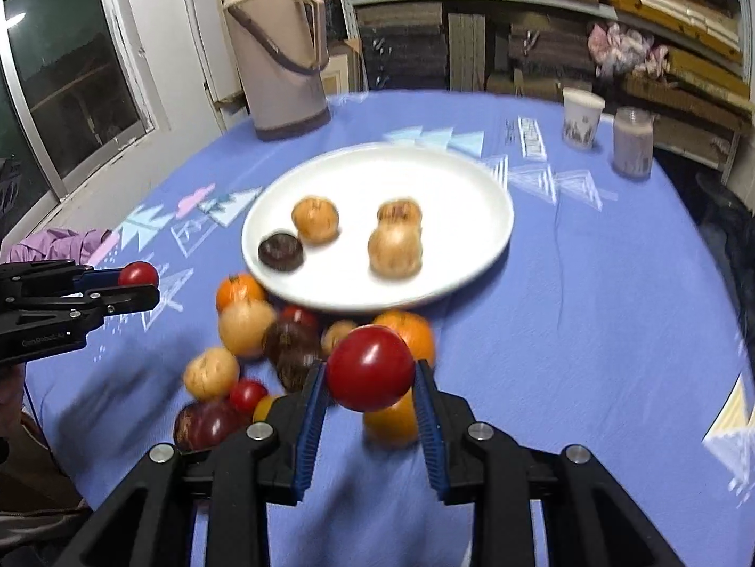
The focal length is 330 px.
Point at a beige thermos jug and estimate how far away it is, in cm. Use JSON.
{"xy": [280, 63], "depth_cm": 44.5}
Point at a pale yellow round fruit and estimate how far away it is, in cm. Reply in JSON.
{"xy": [244, 321], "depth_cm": 21.7}
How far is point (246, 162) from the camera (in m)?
0.516
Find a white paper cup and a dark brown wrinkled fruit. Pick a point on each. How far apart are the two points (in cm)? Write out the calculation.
White paper cup: at (582, 107), depth ≈ 35.5 cm
Dark brown wrinkled fruit: at (280, 252), depth ≈ 27.5 cm
Offset in the image plane ≈ 46.1 cm
Depth offset = 35.5 − 27.5 = 8.0 cm
Distance = √(offset in the image plane² + depth offset²) = √(46.1² + 8.0²) = 46.8 cm
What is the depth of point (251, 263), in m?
0.262
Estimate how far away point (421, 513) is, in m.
0.150
